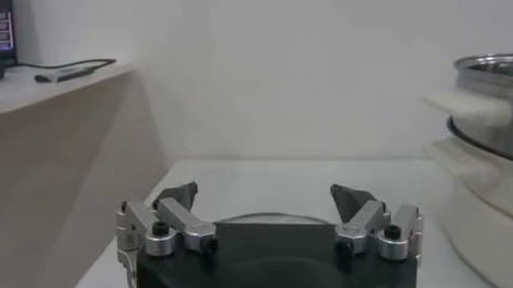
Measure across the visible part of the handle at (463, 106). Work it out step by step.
True size ≈ 8.4 cm
Edges: (424, 98), (511, 117)
Apparent size = √((511 - 424)² + (117 - 98)²) = 89 px
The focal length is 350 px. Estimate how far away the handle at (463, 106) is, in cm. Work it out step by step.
Depth = focal length · true size / apparent size = 350 · 8.4 / 89 = 33.0 cm
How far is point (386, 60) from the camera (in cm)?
65.2
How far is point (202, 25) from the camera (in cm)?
67.8
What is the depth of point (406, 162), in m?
0.662
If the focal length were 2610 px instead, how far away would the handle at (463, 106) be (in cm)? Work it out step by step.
Depth = focal length · true size / apparent size = 2610 · 8.4 / 89 = 246.3 cm
